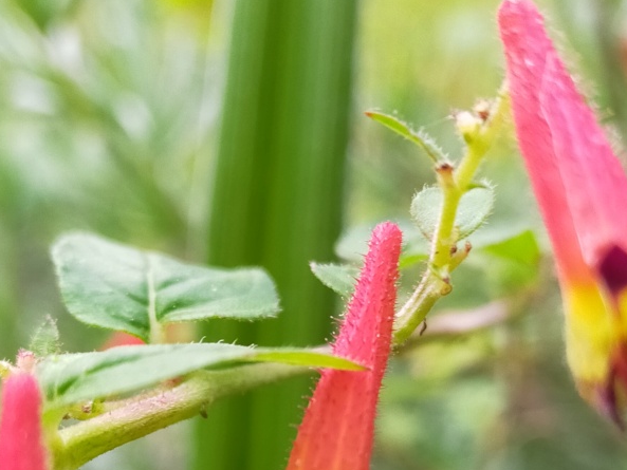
The green stem at <447, 222> sits 8.2 centimetres from the camera.
The vector from the green leaf at <160, 368> to the green stem at <447, 222> has a length of 1.9 centimetres.
In this image, the depth of the green leaf at <160, 368> is roughly 7.3 centimetres.
